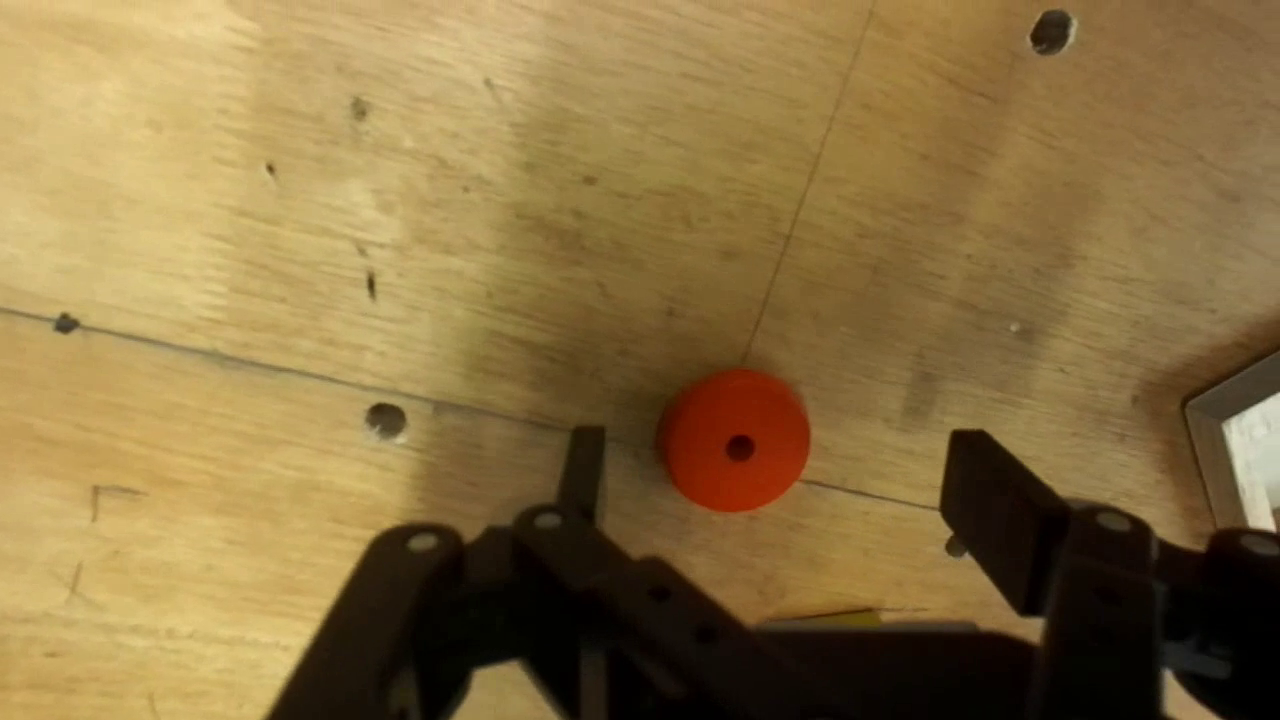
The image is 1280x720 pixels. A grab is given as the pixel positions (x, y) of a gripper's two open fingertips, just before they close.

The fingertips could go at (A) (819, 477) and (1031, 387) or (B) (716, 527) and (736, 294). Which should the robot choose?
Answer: B

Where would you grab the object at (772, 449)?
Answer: [[617, 466], [832, 369]]

